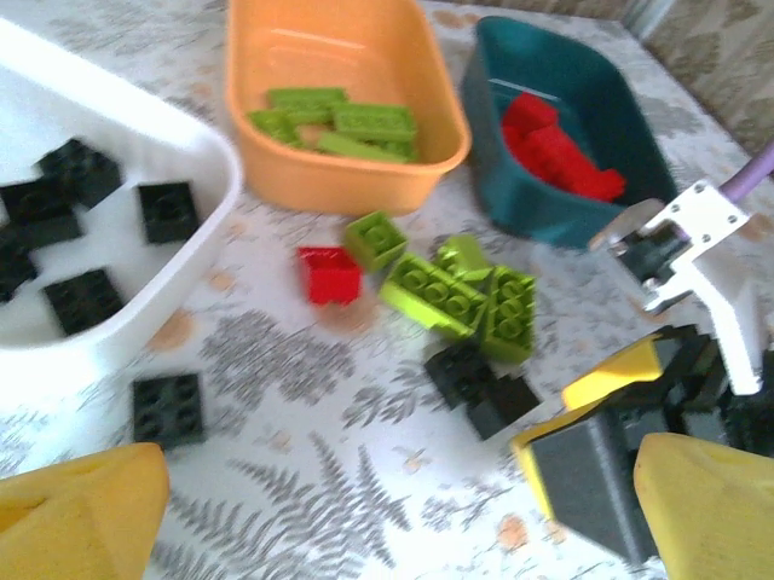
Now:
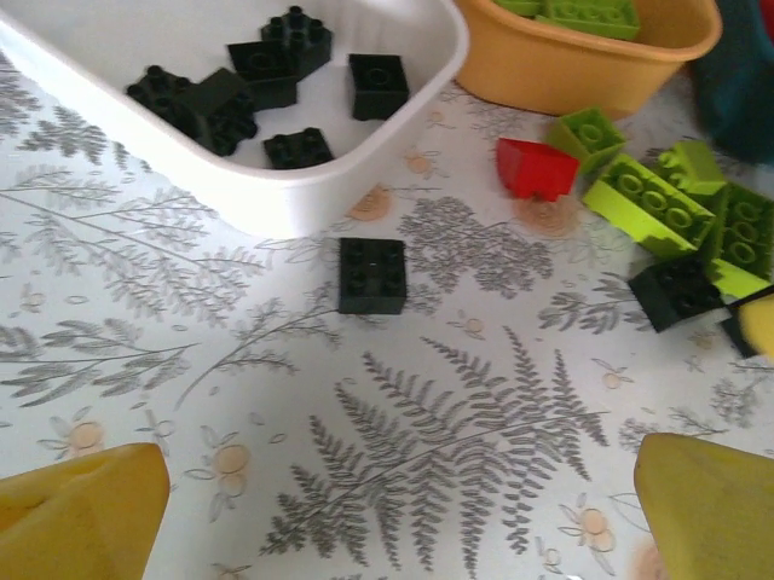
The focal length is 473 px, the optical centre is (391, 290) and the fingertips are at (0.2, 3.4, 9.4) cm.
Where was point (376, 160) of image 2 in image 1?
[166, 295]
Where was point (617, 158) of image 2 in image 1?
[403, 256]
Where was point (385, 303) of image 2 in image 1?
[183, 438]
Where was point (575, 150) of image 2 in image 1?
[365, 253]
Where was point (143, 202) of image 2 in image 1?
out of view
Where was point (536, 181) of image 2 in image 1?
[329, 289]
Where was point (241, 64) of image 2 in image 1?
[13, 208]
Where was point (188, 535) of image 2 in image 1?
out of view
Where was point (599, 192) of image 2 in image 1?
[390, 289]
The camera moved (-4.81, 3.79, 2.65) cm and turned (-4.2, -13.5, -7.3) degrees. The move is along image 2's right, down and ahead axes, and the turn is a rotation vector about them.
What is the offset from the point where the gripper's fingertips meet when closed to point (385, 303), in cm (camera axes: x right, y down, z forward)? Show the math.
In image 1: (183, 438)
Lens distortion: small
With the camera's turn undone = (183, 438) rotated by (4.2, 13.5, 7.3) degrees = (295, 373)
Disparity in x = 295 - 385 = -90 px
Pixels from centre = 295 - 391 = -96 px
Depth = (focal length * move right - pixels from centre * move ahead) / disparity = (473 * (-4.81) - (-96) * 2.65) / (-90) = (-2275.13 - (-254.4)) / (-90) = -2020.73 / (-90) = 22.5 cm
Right of the camera = (x - centre x) * depth / focal length = (385 - 391) * 22.5 / 473 = -0.3 cm
Down from the camera = (y - centre y) * depth / focal length = (303 - 290) * 22.5 / 473 = 0.6 cm
From the fingertips = (right, down, depth) - fingertips = (-0.3, 0.6, 22.5) - (0.2, 3.4, 9.4) = (-0.5, -2.8, 13.1) cm
Between the fingers? no
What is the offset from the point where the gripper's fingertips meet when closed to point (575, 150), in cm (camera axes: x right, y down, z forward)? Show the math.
In image 1: (365, 253)
Lens distortion: small
With the camera's turn undone = (365, 253) rotated by (4.2, 13.5, 7.3) degrees = (485, 221)
Disparity in x = 485 - 575 = -90 px
Pixels from centre = 485 - 391 = 94 px
Depth = (focal length * move right - pixels from centre * move ahead) / disparity = (473 * (-4.81) - 94 * 2.65) / (-90) = (-2275.13 - 249.1) / (-90) = -2524.23 / (-90) = 28.0 cm
Right of the camera = (x - centre x) * depth / focal length = (575 - 391) * 28.0 / 473 = 10.9 cm
Down from the camera = (y - centre y) * depth / focal length = (150 - 290) * 28.0 / 473 = -8.3 cm
From the fingertips = (right, down, depth) - fingertips = (10.9, -8.3, 28.0) - (0.2, 3.4, 9.4) = (10.7, -11.7, 18.6) cm
Between the fingers? no
